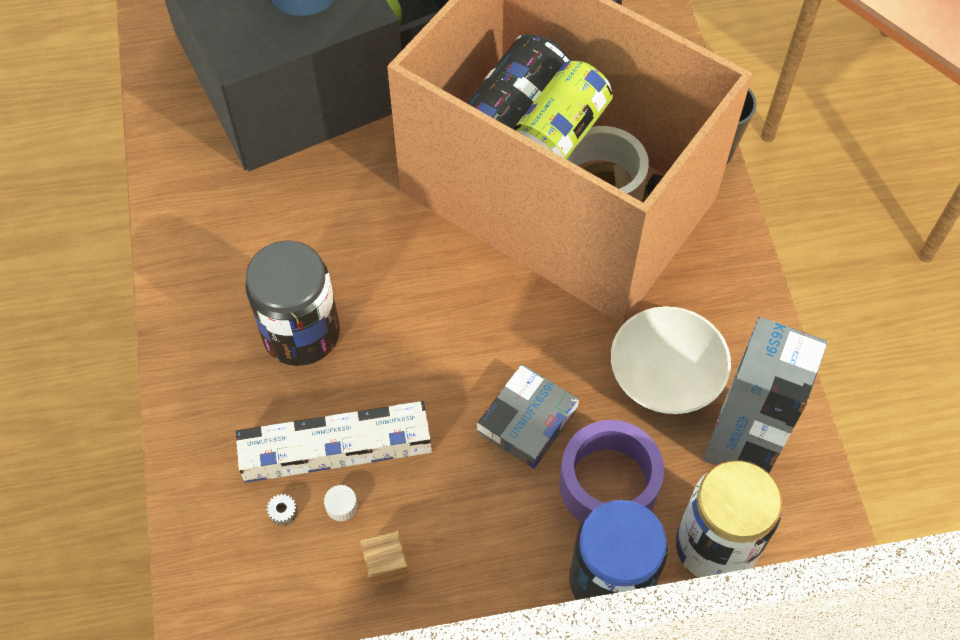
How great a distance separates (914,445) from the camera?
2155 mm

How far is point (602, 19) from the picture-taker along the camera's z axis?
4.280 feet

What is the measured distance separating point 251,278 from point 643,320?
410 mm

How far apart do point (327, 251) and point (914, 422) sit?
122.9 centimetres

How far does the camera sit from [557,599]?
3.983ft

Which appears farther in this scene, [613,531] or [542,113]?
[542,113]

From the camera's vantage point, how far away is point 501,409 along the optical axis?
1279mm

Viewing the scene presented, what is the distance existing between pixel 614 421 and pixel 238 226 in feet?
1.590

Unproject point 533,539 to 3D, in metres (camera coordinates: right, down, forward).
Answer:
(0.053, 0.217, 1.243)

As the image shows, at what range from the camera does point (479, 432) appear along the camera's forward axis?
1291 millimetres

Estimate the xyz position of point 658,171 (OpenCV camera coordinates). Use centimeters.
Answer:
(20.5, -17.1, 144.8)

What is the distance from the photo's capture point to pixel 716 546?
3.703ft

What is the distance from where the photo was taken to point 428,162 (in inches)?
52.95

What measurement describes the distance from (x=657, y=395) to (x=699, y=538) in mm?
207

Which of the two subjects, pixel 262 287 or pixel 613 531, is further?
pixel 262 287

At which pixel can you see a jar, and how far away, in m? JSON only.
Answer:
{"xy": [566, 108], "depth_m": 1.266}

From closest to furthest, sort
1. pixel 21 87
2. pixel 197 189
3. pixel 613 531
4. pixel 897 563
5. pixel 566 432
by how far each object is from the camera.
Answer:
1. pixel 897 563
2. pixel 613 531
3. pixel 566 432
4. pixel 197 189
5. pixel 21 87

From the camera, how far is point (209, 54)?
1.338 m
